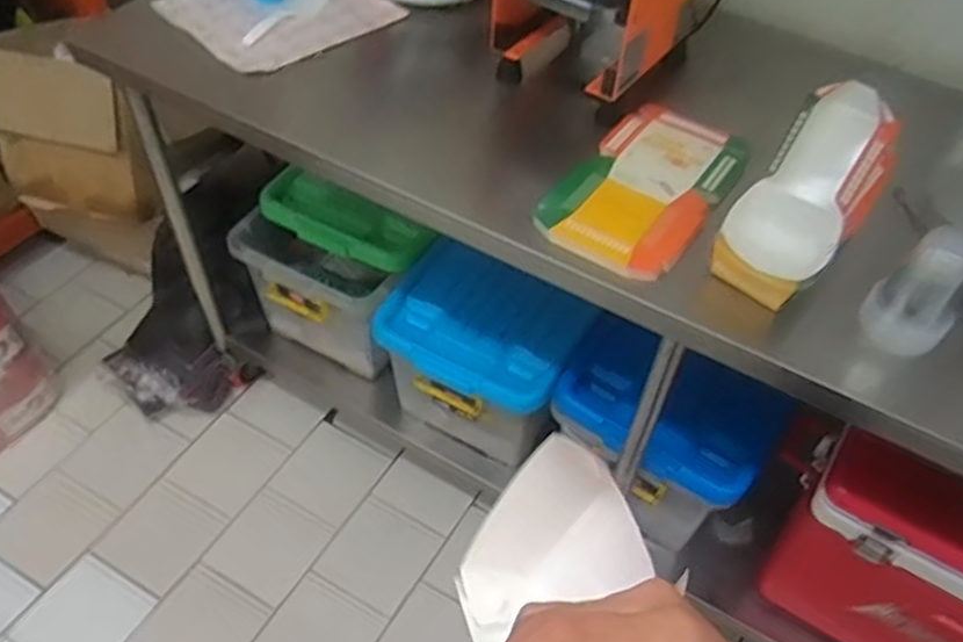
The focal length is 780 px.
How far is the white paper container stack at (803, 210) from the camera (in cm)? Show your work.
Edges: (881, 97), (740, 292)
Actual size ≈ 26.7 cm
Size in the image = √((881 − 740)² + (292 − 97)²) = 241 px
Depth = focal length × actual size / size in the image = 780 × 26.7 / 241 = 86.4 cm
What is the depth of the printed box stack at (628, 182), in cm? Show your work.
Edges: (692, 120), (586, 260)
Actual size ≈ 22.3 cm
Size in the image = √((692 − 586)² + (260 − 120)²) = 176 px
Depth = focal length × actual size / size in the image = 780 × 22.3 / 176 = 98.8 cm
